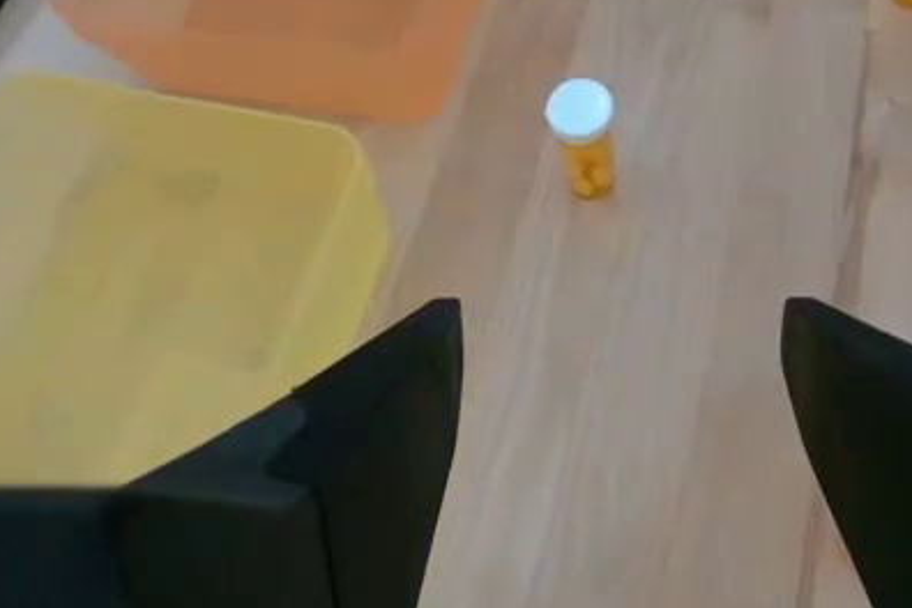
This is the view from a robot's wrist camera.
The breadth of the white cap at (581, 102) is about 0.025 metres.
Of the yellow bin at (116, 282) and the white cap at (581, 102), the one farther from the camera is the yellow bin.
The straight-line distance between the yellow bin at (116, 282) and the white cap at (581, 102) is 0.238 metres.
